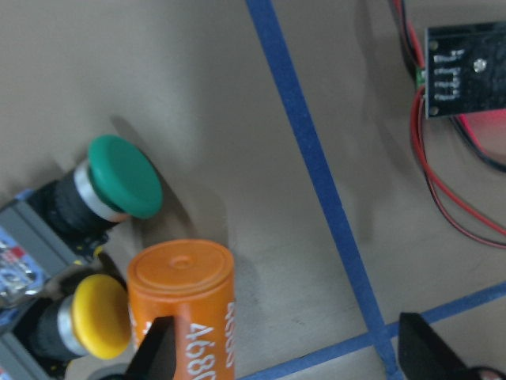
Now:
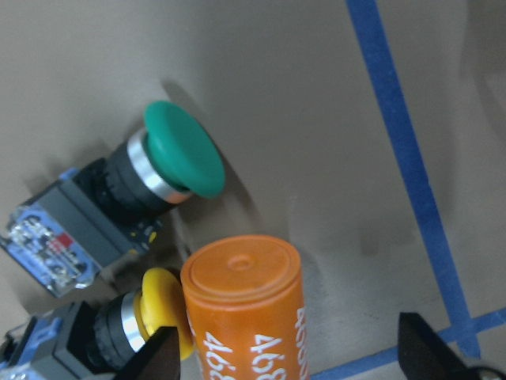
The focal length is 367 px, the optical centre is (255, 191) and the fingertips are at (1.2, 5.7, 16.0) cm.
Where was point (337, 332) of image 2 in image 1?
[268, 336]
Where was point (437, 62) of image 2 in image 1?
[344, 107]
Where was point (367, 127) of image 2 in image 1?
[287, 159]
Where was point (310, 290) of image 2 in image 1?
[243, 299]
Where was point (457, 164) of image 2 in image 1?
[365, 191]
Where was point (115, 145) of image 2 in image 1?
[68, 169]
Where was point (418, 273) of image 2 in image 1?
[337, 284]
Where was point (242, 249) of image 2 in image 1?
[183, 251]
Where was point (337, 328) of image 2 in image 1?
[268, 333]
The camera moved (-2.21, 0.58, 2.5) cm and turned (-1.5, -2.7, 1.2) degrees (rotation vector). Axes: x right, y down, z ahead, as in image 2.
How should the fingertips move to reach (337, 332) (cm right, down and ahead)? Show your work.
Same point in image 1: (268, 336)
Lens distortion: small
Without the rotation = (268, 336) rotated by (1.5, 2.7, -1.2) degrees = (288, 325)
Shift in x = 288 - 337 = -49 px
Pixels from centre = 288 - 255 = 33 px
Depth = (focal length × move right - pixels from centre × move ahead) / shift = (367 × (-2.21) - 33 × 2.5) / (-49) = (-811.07 - 82.5) / (-49) = -893.57 / (-49) = 18.2 cm
Right of the camera = (x - centre x) × depth / focal length = (337 - 255) × 18.2 / 367 = 4.1 cm
Down from the camera = (y - centre y) × depth / focal length = (332 - 191) × 18.2 / 367 = 7.0 cm
Offset = (right, down, depth) - fingertips = (4.1, 7.0, 18.2) - (1.2, 5.7, 16.0) = (2.9, 1.3, 2.2) cm
Between the fingers? no
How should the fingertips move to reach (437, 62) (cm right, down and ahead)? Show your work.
Same point in image 1: (344, 107)
Lens distortion: small
Without the rotation = (344, 107) rotated by (1.5, 2.7, -1.2) degrees = (361, 94)
Shift in x = 361 - 437 = -76 px
Pixels from centre = 361 - 255 = 106 px
Depth = (focal length × move right - pixels from centre × move ahead) / shift = (367 × (-2.21) - 106 × 2.5) / (-76) = (-811.07 - 265) / (-76) = -1076.07 / (-76) = 14.2 cm
Right of the camera = (x - centre x) × depth / focal length = (437 - 255) × 14.2 / 367 = 7.0 cm
Down from the camera = (y - centre y) × depth / focal length = (62 - 191) × 14.2 / 367 = -5.0 cm
Offset = (right, down, depth) - fingertips = (7.0, -5.0, 14.2) - (1.2, 5.7, 16.0) = (5.8, -10.7, -1.8) cm
Between the fingers? no
